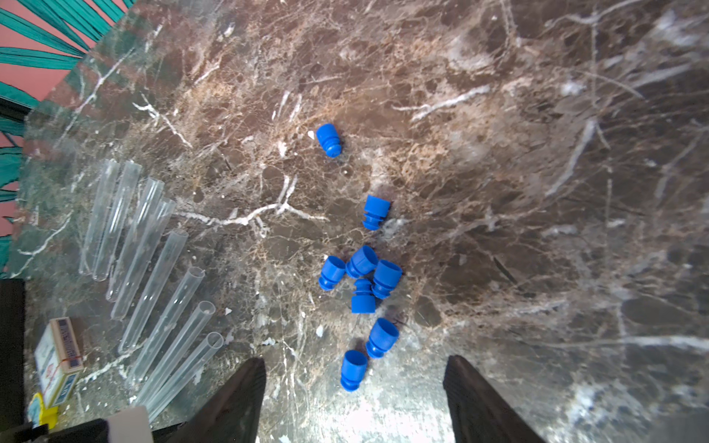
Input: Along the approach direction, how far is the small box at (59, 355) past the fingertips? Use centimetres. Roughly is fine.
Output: The small box at (59, 355): 15 centimetres.
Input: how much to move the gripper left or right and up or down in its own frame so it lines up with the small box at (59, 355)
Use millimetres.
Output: The alignment correction needed for the small box at (59, 355) in the gripper's frame is 374 millimetres to the left and 189 millimetres down.
